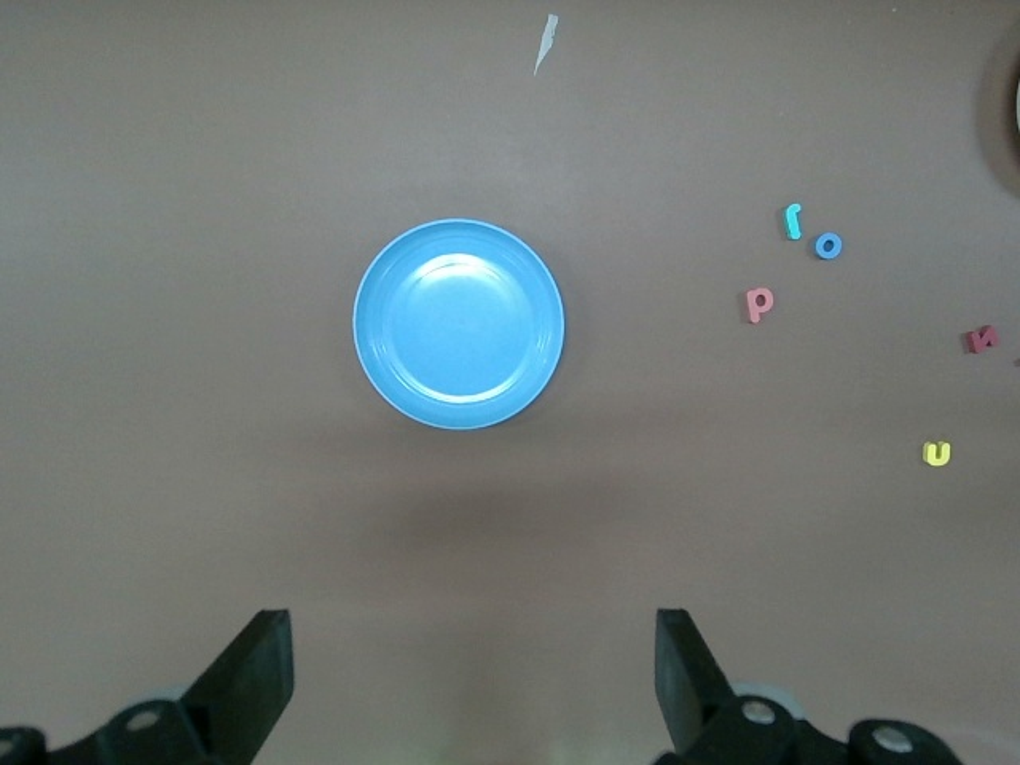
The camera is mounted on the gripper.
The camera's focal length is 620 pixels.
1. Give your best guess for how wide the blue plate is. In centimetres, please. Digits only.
20.0
